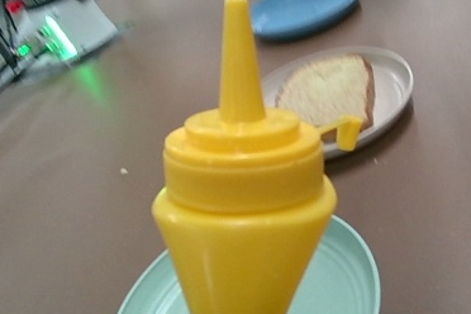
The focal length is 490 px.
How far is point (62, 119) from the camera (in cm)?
77.3
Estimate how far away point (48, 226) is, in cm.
54.2
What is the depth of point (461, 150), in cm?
43.0
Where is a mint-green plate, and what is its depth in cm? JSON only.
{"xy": [333, 312], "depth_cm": 33.2}
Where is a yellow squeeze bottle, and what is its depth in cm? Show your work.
Pixel: (243, 209)
Edges: (155, 201), (313, 252)
Apparent span = √((313 − 155)² + (252 − 201)²) = 166 px
Real span ≈ 3.7 cm
Depth = focal length × real span / apparent span = 490 × 3.7 / 166 = 10.9 cm
